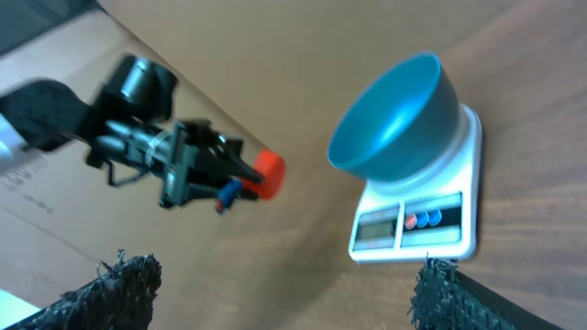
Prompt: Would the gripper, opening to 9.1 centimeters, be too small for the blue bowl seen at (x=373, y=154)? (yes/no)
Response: yes

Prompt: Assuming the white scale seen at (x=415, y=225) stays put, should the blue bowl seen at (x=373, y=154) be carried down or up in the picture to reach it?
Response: down

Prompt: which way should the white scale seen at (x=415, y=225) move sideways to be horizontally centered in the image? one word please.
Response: left

